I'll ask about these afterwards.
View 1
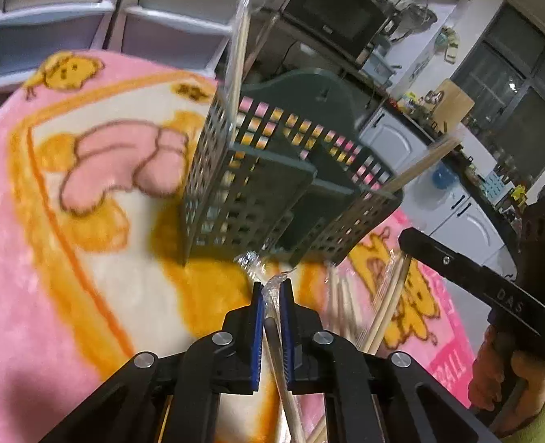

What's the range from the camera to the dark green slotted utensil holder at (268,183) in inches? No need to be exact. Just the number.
6

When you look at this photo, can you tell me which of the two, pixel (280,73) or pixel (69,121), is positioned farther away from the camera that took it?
pixel (280,73)

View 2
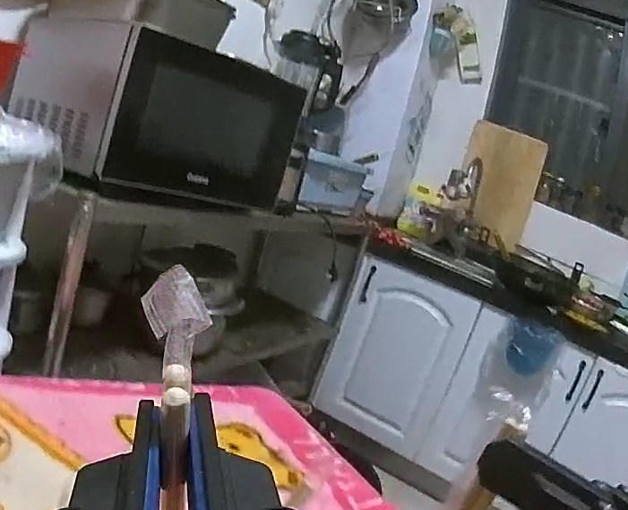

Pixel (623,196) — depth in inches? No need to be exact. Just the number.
80

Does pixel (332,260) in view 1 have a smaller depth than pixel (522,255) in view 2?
Yes

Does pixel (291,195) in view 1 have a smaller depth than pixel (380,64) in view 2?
Yes

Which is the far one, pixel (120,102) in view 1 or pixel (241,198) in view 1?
pixel (120,102) in view 1

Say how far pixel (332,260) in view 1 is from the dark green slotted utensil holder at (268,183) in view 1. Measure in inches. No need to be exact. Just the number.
6

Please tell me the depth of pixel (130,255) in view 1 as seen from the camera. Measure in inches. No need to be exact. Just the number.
7

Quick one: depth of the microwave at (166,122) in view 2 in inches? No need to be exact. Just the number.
34

